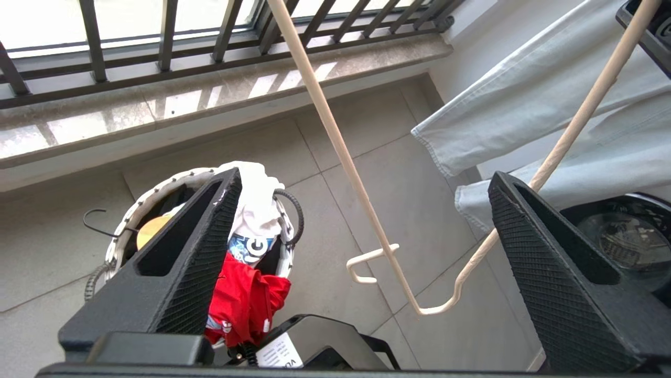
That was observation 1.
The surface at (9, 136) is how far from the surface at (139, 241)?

13.1 inches

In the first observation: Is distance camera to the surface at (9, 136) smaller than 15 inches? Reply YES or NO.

NO

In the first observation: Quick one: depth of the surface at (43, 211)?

35.2 inches

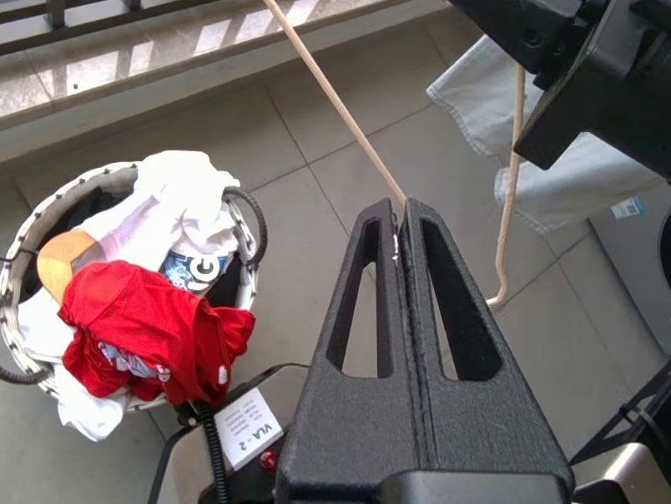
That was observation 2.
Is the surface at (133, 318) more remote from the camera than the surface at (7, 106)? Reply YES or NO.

NO

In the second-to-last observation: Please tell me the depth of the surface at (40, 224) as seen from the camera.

34.9 inches

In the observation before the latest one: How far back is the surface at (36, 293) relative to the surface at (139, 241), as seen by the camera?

7.0 inches

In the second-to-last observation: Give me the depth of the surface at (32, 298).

33.3 inches

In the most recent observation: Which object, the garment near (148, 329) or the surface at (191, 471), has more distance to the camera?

the surface at (191, 471)

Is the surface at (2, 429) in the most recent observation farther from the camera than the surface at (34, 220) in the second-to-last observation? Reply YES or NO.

YES

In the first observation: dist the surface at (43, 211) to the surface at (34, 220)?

1.1 inches

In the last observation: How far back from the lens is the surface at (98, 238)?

32.7 inches

